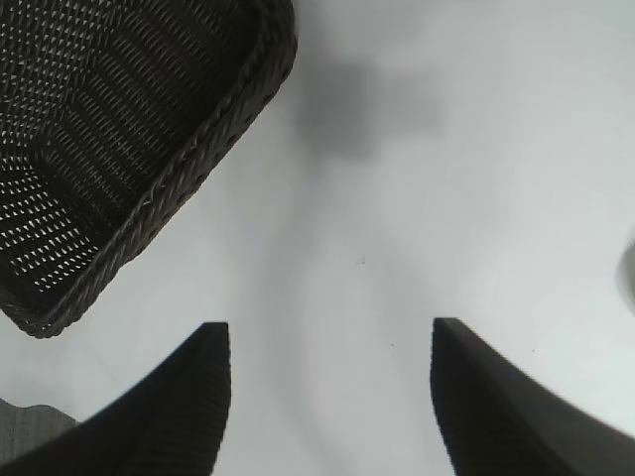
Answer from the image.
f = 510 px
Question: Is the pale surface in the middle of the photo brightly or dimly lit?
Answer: Brightly lit

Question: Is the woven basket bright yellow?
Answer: No, the woven basket is dark brown.

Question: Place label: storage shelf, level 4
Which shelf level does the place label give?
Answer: The label gives level 4.

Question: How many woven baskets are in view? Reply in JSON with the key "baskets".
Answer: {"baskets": 1}

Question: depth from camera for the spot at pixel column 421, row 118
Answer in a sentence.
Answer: It's roughly 30.0 centimeters from the lens.

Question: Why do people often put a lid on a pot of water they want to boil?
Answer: The lid keeps heat in, so the water boils sooner.

